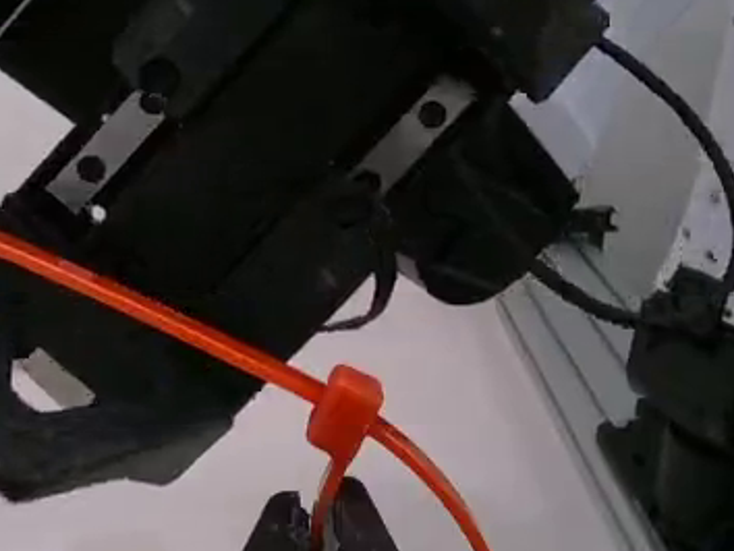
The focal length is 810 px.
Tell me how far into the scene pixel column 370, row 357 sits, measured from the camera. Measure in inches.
Somewhere near 30.2 inches.
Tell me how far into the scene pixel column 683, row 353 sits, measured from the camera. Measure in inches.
Somewhere near 17.3 inches.
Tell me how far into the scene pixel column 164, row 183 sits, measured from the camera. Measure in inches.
Somewhere near 6.5 inches.
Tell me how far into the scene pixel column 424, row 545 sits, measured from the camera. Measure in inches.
Somewhere near 21.9 inches.
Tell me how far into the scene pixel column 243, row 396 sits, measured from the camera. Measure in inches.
Somewhere near 6.4 inches.
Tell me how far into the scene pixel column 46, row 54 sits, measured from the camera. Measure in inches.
Somewhere near 6.5 inches.
